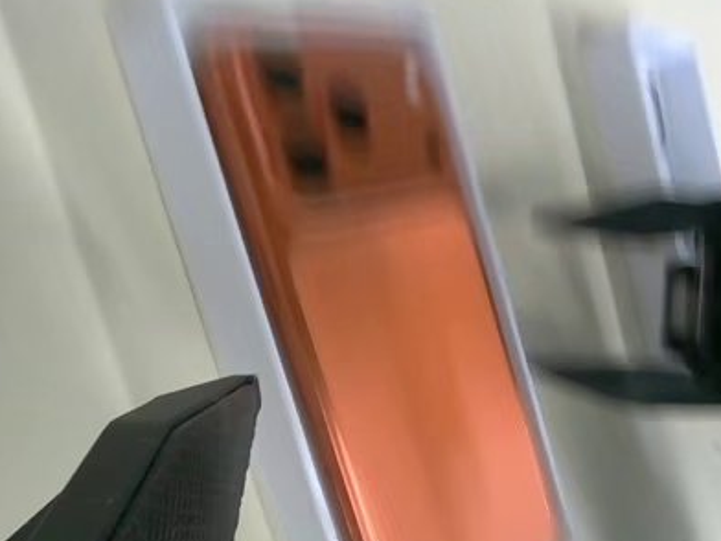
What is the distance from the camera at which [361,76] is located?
7.55 inches

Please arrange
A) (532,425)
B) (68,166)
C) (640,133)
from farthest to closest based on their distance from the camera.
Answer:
(640,133)
(532,425)
(68,166)

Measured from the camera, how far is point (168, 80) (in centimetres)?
16.5

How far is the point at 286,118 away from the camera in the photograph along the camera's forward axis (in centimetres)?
17.1

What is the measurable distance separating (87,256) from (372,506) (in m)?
0.082

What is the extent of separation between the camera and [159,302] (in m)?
0.167

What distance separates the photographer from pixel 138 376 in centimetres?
15.9

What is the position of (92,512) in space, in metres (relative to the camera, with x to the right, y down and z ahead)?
(-0.024, 0.022, 0.065)

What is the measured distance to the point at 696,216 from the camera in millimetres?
242

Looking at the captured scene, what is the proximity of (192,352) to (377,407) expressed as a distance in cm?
4.4

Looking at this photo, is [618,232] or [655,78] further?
[655,78]

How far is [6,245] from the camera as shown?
0.481 feet

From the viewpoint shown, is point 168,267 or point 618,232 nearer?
point 168,267

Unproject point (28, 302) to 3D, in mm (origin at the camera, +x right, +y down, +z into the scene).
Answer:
(-64, 7, 147)

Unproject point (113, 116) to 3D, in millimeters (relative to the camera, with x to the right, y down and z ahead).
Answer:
(-54, -33, 169)

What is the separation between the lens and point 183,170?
0.167m

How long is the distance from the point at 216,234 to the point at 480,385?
0.283ft

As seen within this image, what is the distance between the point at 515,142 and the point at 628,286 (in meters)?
0.108

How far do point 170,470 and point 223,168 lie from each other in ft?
0.316

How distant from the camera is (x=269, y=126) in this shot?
166 mm

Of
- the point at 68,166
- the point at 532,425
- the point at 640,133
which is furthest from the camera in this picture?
the point at 640,133

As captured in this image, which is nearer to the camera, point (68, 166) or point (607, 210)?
point (68, 166)

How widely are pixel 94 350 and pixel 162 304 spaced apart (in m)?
0.019
